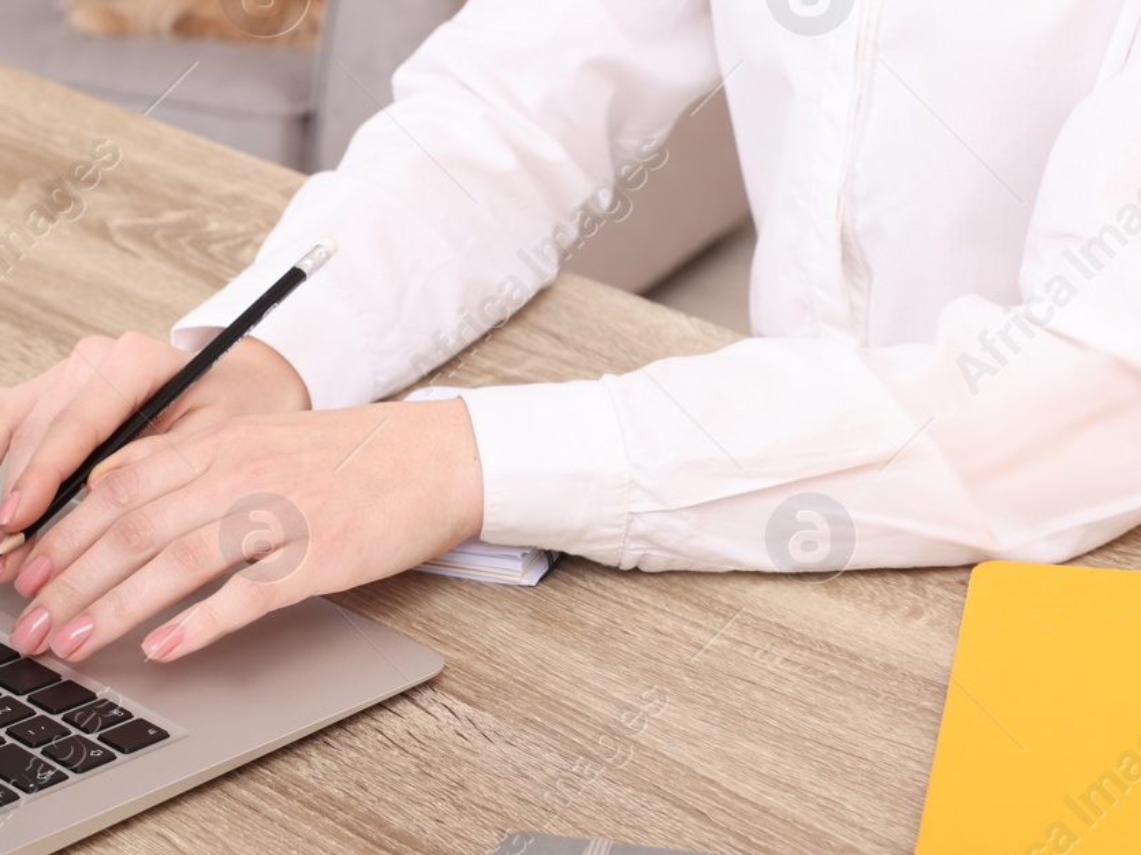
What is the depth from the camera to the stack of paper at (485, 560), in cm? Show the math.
Edge pixels: (421, 563), (543, 578)
True span parallel to the image plane ≈ 4.7 cm
Span in pixels = √((543 − 421)² + (578 − 563)²) = 123 px
Focal length ≈ 2010 px
Depth = focal length × true span / span in pixels = 2010 × 4.7 / 123 = 76.8 cm
